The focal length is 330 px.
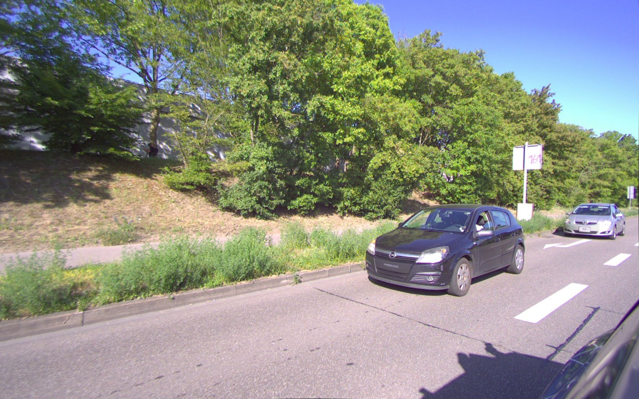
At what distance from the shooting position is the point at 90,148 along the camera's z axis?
10575mm

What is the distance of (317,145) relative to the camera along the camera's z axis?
1208 cm

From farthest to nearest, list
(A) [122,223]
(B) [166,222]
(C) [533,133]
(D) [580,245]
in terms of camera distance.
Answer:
(C) [533,133] → (D) [580,245] → (B) [166,222] → (A) [122,223]

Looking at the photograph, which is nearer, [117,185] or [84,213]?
[84,213]

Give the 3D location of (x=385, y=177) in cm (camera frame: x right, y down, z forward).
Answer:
(310, -76, 1453)

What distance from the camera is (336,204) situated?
14058 millimetres

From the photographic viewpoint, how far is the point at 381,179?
14.2 meters

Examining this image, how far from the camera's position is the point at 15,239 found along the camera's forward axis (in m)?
7.05

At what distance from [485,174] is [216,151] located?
2613cm

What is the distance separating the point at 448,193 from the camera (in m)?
21.0

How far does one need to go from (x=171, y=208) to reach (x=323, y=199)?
5.76 m

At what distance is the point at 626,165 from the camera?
166ft

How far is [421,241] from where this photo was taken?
18.3 feet

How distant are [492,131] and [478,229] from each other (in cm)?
1507

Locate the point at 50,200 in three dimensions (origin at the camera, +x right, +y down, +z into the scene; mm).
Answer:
(-7118, 123, 8867)

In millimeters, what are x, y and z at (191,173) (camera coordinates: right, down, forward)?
(-4039, -713, 10830)

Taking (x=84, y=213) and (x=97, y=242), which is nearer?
(x=97, y=242)

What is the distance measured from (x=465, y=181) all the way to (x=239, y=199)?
51.2 feet

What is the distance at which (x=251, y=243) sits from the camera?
5.99 metres

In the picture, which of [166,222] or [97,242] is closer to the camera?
[97,242]

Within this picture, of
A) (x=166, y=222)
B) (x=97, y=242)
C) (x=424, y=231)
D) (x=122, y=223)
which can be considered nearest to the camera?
(x=424, y=231)

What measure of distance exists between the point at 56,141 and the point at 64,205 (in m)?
4.58

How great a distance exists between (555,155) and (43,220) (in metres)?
36.8
